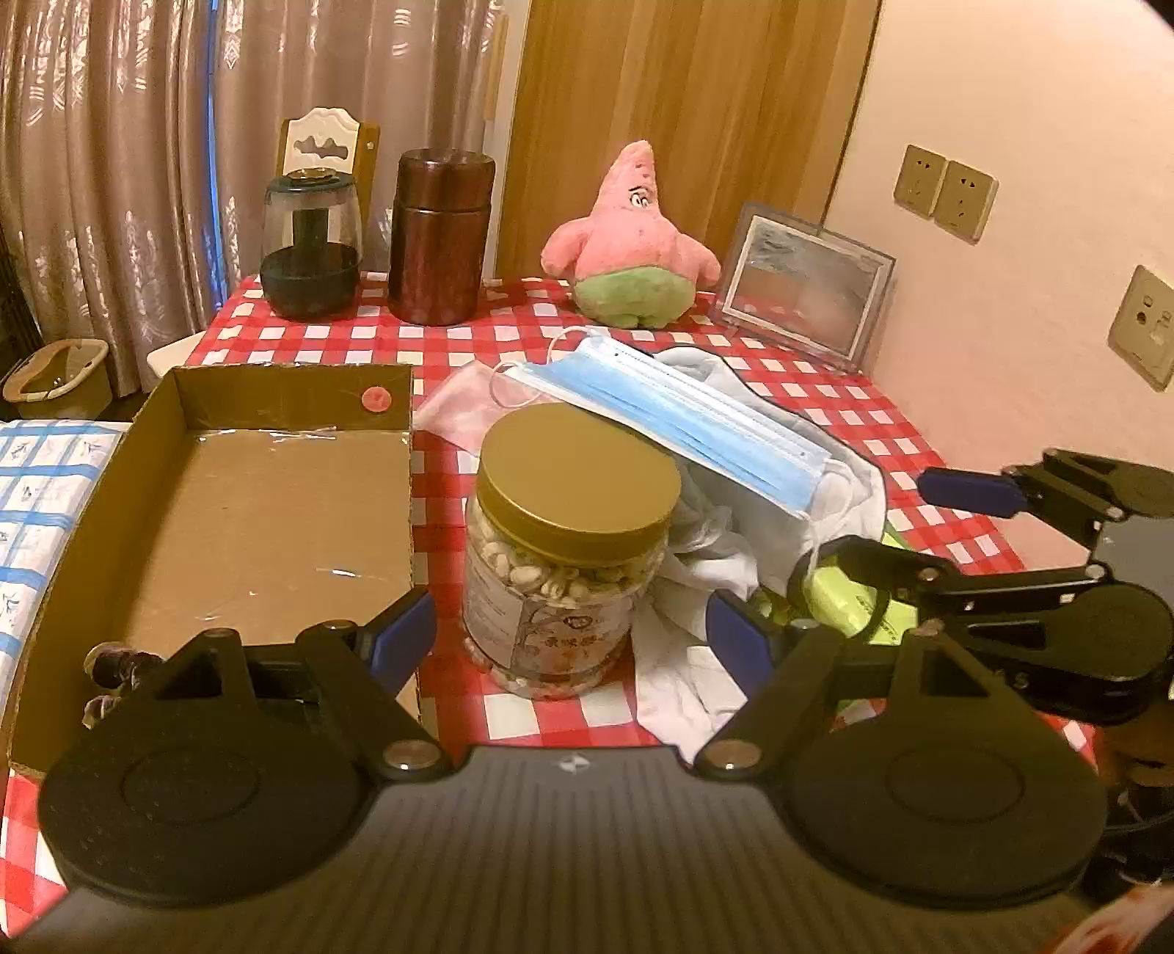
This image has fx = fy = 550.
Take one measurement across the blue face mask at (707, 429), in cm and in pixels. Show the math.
True size ≈ 17.4 cm
Opposite edges: (561, 358), (821, 485)
Apparent size = √((821 - 561)² + (485 - 358)²) = 289 px
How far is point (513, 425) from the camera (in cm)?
25.7
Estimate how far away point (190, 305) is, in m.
1.372
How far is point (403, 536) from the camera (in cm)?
35.7
